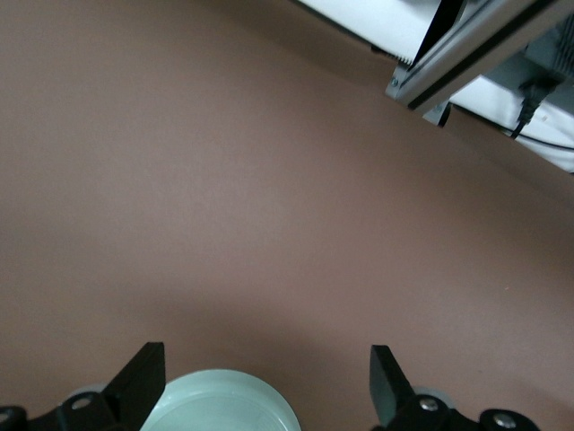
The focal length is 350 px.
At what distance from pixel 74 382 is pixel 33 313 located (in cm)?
7.6

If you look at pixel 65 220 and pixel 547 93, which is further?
pixel 547 93

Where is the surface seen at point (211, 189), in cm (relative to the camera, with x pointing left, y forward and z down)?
(8.1, 35.9, -3.1)

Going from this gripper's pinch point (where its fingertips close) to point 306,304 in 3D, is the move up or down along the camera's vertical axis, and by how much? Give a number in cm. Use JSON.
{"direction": "down", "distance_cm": 2.8}

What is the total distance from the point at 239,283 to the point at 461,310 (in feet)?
0.836

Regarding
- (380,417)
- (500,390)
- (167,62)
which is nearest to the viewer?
(380,417)

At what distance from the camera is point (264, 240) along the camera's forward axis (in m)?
0.365

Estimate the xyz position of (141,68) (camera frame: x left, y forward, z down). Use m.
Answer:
(0.153, 0.356, -0.155)

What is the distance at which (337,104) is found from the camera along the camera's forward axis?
0.389 meters

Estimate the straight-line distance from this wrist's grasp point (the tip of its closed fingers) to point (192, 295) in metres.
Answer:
0.205

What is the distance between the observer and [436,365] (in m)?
0.388

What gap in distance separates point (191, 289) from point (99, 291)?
8.7 cm

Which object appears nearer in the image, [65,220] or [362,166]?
[65,220]

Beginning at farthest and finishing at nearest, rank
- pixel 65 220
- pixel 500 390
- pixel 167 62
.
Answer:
1. pixel 500 390
2. pixel 167 62
3. pixel 65 220

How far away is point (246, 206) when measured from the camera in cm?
36.4

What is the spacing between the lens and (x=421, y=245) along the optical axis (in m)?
0.394

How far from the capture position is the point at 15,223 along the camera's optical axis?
1.073 ft

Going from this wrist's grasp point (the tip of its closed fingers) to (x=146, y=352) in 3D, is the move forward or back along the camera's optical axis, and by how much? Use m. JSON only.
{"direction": "back", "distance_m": 0.027}

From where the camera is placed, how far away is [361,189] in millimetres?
387

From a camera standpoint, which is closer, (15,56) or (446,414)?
(446,414)

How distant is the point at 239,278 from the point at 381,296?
156 mm

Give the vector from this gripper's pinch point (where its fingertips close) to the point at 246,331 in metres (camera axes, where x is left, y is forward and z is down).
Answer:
(0.034, 0.192, 0.053)

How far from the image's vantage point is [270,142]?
0.373 metres

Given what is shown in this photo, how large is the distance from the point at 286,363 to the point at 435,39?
0.410m

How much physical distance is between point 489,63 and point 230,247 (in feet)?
0.935

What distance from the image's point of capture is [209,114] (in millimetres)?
364

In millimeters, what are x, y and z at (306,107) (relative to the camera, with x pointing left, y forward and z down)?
(-18, 383, -124)
